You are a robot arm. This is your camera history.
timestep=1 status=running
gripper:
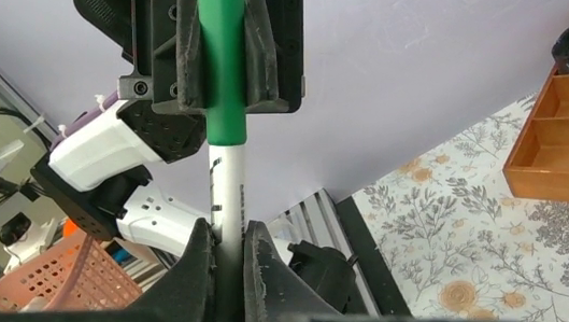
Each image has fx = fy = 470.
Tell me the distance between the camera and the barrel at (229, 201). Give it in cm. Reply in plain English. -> It's about 12.7 cm away.
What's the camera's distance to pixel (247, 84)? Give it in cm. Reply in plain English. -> Roughly 12.1 cm from the viewpoint.
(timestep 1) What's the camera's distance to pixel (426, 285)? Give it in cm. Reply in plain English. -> It's 56.6 cm away.
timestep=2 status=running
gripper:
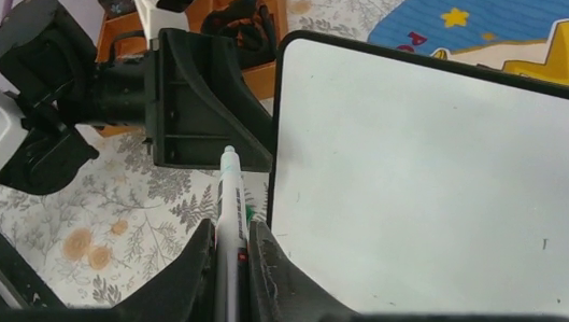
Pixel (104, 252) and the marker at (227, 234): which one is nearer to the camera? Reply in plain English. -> The marker at (227, 234) is nearer the lens.
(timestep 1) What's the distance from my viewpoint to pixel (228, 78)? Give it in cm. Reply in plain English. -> About 12.0 cm.
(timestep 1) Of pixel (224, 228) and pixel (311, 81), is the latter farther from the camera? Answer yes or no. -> yes
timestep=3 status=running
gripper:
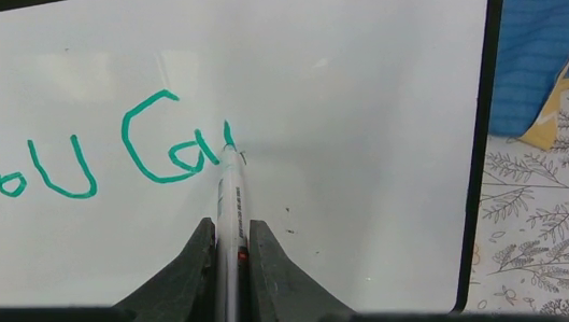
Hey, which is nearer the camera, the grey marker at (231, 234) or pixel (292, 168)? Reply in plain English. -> The grey marker at (231, 234) is nearer.
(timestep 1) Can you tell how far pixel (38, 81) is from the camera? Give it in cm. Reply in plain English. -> 65.2 cm or so.
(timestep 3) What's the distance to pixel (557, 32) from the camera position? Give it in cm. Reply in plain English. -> About 35.1 cm.
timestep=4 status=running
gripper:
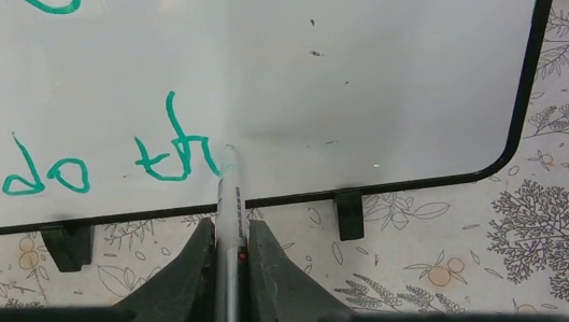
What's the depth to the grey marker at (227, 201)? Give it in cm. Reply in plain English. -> Depth: 16.1 cm.
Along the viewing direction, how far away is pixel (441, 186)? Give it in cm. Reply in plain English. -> I'd estimate 27.6 cm.
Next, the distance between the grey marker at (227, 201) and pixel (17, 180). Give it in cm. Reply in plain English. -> Around 14.1 cm.
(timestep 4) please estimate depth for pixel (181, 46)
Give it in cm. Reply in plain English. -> Pixel (181, 46) sits about 19.8 cm away.
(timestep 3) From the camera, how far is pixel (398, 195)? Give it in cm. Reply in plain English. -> It's about 22.4 cm away.
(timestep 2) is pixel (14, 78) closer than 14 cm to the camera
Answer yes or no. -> no
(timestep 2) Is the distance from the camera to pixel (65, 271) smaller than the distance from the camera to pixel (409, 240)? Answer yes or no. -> no
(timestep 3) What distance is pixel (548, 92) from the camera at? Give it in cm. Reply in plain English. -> The depth is 34.4 cm.
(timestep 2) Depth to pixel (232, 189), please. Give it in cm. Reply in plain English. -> Approximately 17.3 cm.
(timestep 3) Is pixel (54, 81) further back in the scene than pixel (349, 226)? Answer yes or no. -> no
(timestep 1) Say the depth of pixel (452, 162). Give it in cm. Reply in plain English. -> That's 70.3 cm.
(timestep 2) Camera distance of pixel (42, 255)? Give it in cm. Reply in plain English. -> The depth is 51.9 cm.
